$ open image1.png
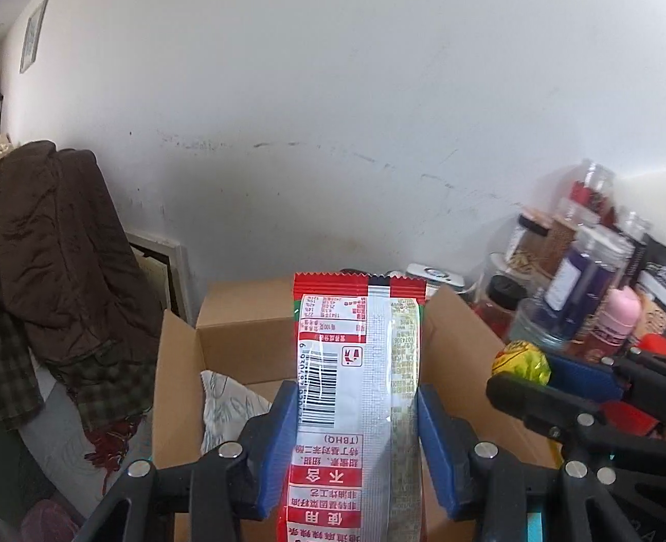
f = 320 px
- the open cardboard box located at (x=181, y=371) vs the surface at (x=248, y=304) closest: the open cardboard box located at (x=181, y=371)
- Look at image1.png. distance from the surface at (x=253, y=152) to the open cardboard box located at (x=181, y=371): 18.5 inches
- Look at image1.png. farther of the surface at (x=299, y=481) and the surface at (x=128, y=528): the surface at (x=299, y=481)
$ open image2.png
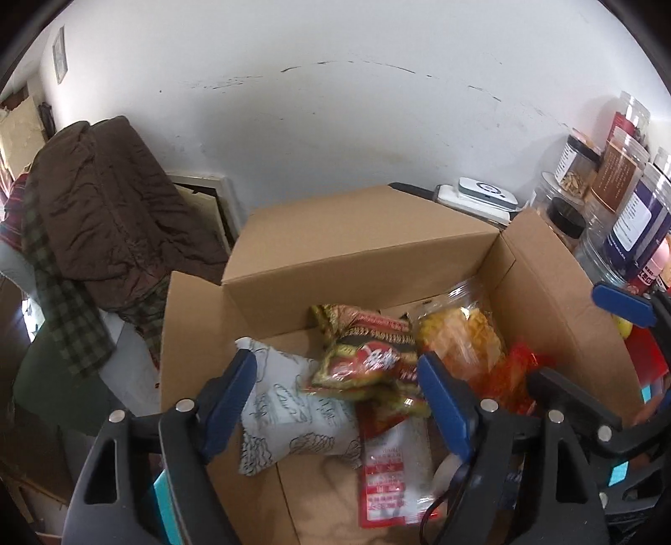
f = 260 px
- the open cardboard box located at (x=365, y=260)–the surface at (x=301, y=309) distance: 2.5 inches
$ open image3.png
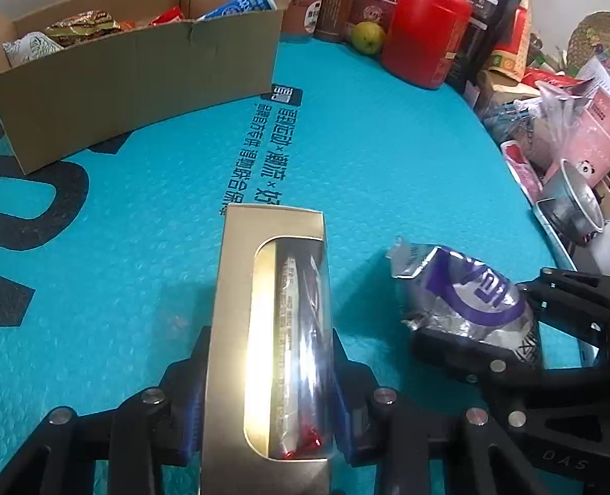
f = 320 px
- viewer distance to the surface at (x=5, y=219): 5.5 inches
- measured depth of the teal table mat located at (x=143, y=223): 6.5 inches
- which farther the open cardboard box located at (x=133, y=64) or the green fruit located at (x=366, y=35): the green fruit
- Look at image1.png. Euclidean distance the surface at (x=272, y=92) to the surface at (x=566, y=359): 22.4 inches
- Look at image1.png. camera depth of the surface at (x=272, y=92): 19.5 inches
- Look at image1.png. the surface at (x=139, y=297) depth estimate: 25.6 inches
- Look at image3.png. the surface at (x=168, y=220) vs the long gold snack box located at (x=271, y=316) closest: the long gold snack box located at (x=271, y=316)
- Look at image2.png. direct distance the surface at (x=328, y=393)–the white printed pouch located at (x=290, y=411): 1.0 inches
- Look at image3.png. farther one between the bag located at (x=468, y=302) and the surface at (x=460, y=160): the surface at (x=460, y=160)
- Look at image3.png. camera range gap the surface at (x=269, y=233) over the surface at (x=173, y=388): 1.2 inches
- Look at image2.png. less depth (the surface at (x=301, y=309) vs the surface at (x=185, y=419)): the surface at (x=185, y=419)
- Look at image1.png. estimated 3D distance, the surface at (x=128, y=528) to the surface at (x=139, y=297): 29.1 inches
